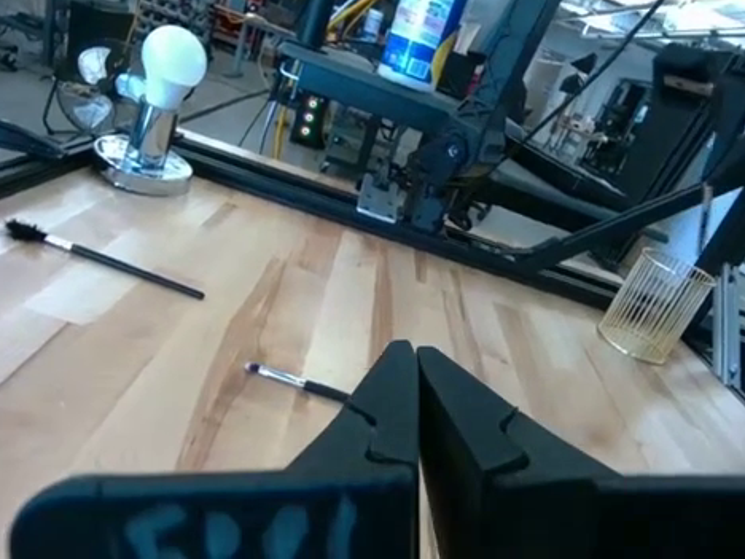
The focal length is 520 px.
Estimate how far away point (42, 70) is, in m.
3.522
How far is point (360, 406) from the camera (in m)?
0.075
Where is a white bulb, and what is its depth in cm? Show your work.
Position in the image: (172, 48)
Endpoints: (174, 26), (174, 109)
Size in pixels = 109 - 26 = 83 px
True size ≈ 7.5 cm
Distance = focal length × true size / size in pixels = 520 × 7.5 / 83 = 47.0 cm
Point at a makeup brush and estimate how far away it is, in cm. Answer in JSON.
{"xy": [24, 231], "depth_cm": 37.1}
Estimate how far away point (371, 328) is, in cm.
42.5
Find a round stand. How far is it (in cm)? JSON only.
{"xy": [166, 182], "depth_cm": 51.4}
